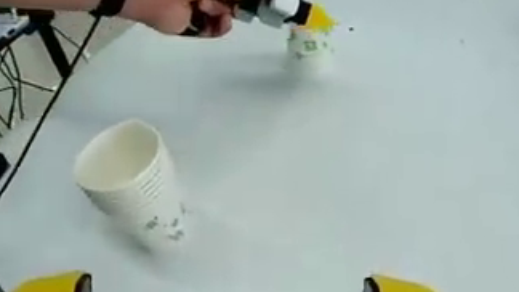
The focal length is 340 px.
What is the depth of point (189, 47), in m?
0.622
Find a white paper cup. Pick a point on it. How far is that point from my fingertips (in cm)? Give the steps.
Where the fingertips would meet: pixel (251, 253), depth ≈ 12.8 cm
White paper cup: pixel (124, 170), depth ≈ 28.0 cm
Forward = object depth − fingertip depth = 28.0 − 12.8 = 15.2 cm
Right of the fingertips ≈ -9.8 cm
Down from the fingertips ≈ -0.8 cm
Total distance = √(forward² + right² + down²) = √(15.2² + (-9.8)² + (-0.8)²) = 18.1 cm
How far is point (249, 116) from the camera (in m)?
0.422
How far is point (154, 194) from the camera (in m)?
0.240
